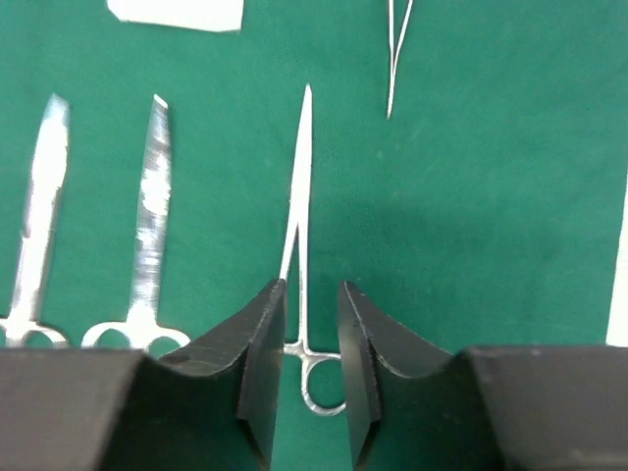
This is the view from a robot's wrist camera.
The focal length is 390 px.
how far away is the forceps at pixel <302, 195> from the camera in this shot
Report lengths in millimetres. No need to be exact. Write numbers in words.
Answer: one hundred ninety-three millimetres
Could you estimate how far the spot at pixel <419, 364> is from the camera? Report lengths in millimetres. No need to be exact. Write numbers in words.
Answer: thirty-nine millimetres
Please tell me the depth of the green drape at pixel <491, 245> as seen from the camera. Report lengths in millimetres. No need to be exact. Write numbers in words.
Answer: one hundred ninety-seven millimetres
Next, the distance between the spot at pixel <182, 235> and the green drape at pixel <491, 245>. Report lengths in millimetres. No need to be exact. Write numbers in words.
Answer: one hundred fifty-seven millimetres
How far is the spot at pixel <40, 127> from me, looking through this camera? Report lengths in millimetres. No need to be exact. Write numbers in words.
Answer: one hundred eighty-eight millimetres
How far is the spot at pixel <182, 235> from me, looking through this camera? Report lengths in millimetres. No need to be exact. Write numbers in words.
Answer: one hundred ninety-two millimetres
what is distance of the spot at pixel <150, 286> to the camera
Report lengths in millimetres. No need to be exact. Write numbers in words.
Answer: one hundred ninety-two millimetres
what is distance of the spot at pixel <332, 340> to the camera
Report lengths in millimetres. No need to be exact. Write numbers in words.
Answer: one hundred ninety-six millimetres
